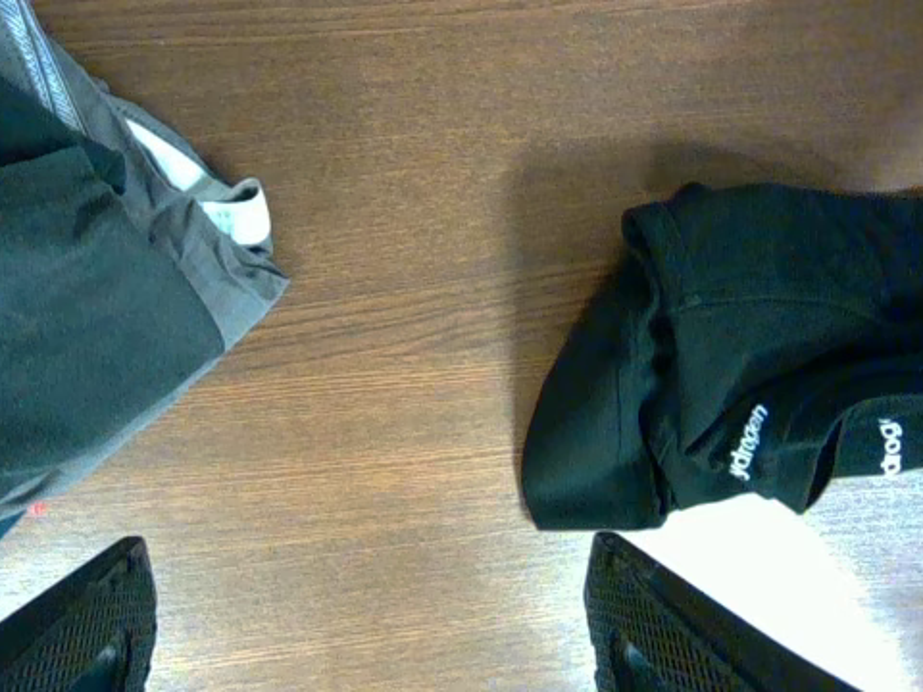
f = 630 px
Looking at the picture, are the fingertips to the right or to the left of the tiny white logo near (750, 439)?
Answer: Left
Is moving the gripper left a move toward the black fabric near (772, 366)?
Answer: No
